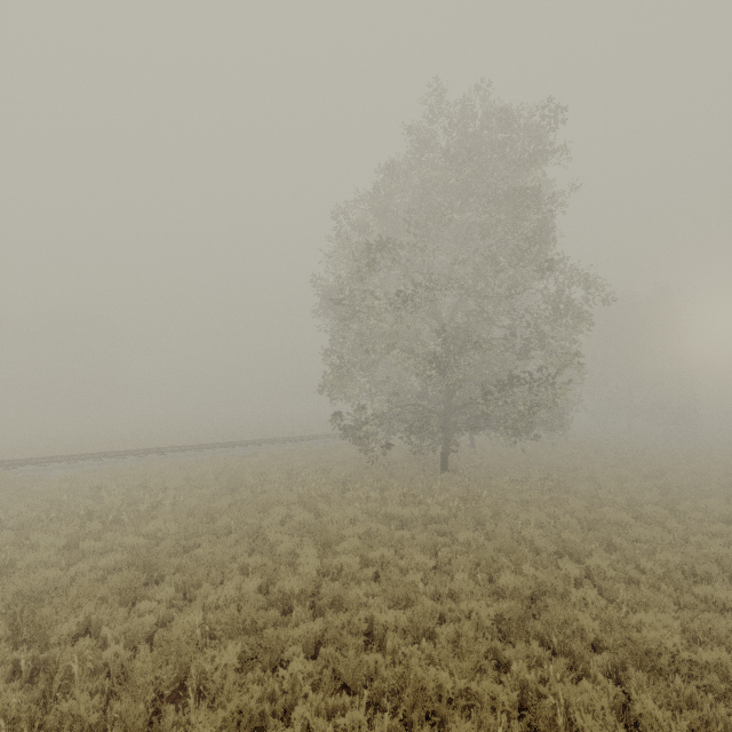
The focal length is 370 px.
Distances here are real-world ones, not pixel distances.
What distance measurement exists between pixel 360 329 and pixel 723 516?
50.1ft

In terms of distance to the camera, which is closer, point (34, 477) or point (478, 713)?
point (478, 713)

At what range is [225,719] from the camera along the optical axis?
4699mm

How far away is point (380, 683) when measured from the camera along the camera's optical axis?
5070mm

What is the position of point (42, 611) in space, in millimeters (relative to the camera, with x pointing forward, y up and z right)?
(5934, -3977, -5238)

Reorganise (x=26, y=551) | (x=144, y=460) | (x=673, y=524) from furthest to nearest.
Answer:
1. (x=144, y=460)
2. (x=673, y=524)
3. (x=26, y=551)

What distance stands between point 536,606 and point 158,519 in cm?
1011

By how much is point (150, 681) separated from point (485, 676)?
4.52 m

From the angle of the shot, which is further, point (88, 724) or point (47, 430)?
point (47, 430)

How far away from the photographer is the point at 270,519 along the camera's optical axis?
10.9 meters

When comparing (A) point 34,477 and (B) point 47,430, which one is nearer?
(A) point 34,477

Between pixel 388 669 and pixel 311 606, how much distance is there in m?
2.94

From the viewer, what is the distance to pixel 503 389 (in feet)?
50.4

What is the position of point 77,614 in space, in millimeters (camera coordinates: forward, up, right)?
(6469, -4397, -5104)

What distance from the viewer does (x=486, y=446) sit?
28859 millimetres

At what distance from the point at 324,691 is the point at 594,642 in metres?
4.58

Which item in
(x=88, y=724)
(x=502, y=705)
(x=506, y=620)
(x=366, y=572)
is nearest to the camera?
(x=88, y=724)

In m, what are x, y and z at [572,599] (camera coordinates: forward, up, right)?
(6.86, -4.38, 3.87)

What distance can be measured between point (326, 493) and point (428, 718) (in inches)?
398

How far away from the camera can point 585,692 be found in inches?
193
